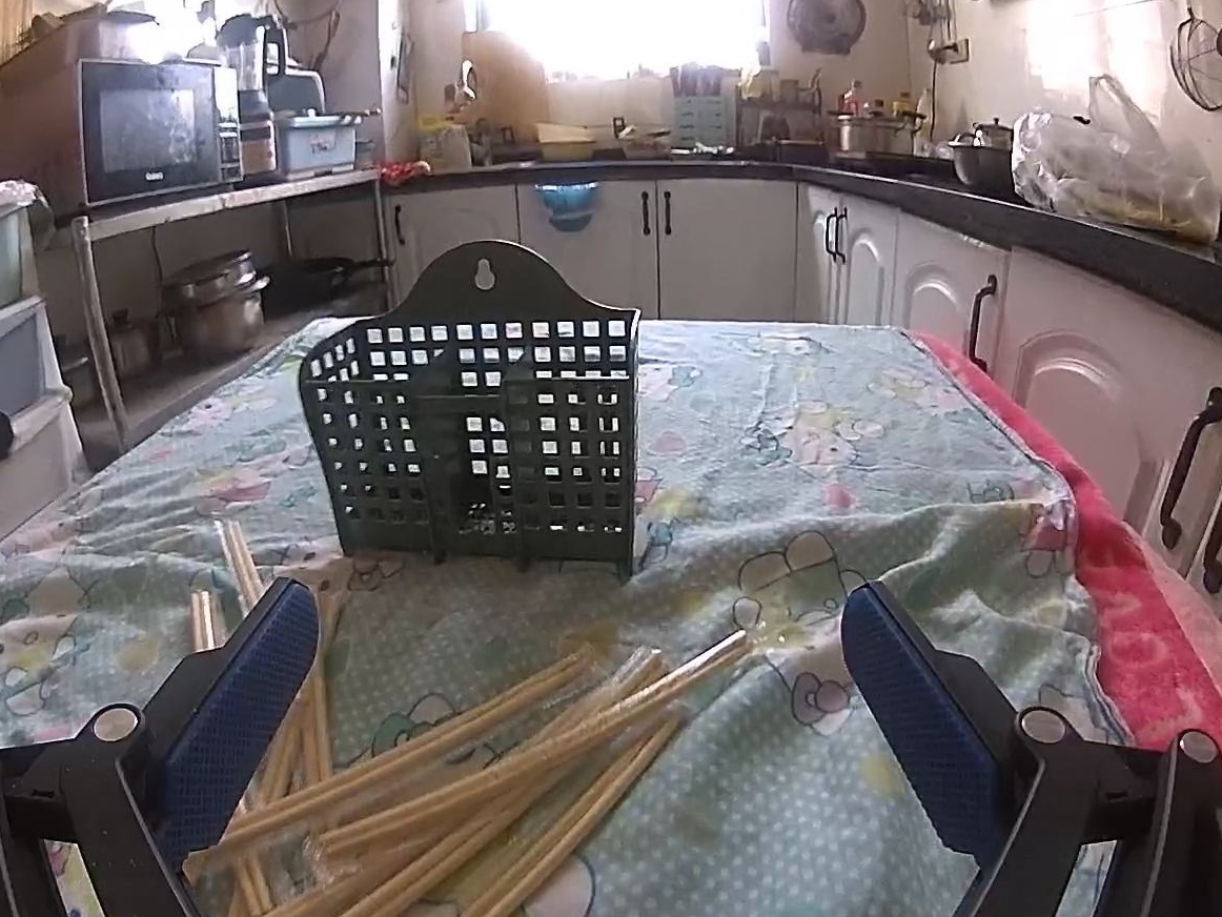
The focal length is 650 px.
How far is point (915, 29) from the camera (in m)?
1.807
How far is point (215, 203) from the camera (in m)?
1.098
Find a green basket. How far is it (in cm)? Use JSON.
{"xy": [472, 418], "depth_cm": 33.8}
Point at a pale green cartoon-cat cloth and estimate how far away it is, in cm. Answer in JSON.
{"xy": [765, 893], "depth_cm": 15.7}
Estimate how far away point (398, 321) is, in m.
0.378
